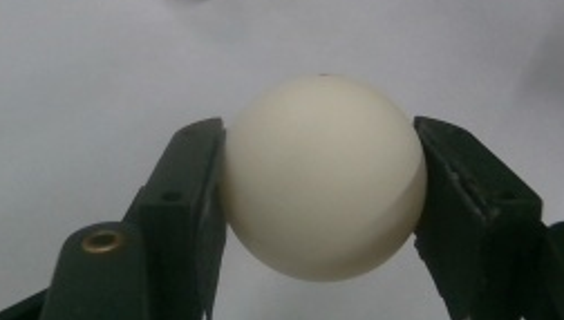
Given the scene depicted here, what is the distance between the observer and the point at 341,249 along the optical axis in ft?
0.241

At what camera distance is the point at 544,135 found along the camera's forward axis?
0.269 metres

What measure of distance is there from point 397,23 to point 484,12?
0.076 m

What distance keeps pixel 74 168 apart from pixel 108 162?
1.3 centimetres

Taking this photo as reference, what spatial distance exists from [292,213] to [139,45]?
0.613ft

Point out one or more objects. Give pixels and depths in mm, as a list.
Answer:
- white ball (323, 180): 72 mm

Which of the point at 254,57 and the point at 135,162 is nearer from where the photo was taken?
the point at 135,162

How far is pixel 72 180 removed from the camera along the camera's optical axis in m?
0.187

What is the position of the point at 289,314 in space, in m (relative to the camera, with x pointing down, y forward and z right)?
(0.055, 0.179, 0.003)

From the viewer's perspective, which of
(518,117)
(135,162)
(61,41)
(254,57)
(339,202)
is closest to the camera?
(339,202)

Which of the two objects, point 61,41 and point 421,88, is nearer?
point 61,41

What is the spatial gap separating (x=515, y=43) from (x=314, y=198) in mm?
294

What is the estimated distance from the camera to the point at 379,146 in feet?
0.243

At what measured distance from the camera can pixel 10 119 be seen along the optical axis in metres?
0.194

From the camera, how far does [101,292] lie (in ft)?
0.205

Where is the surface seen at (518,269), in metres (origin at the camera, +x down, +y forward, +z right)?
(0.014, 0.065, 0.031)

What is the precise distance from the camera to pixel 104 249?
70 millimetres

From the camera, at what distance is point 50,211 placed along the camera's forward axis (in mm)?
178
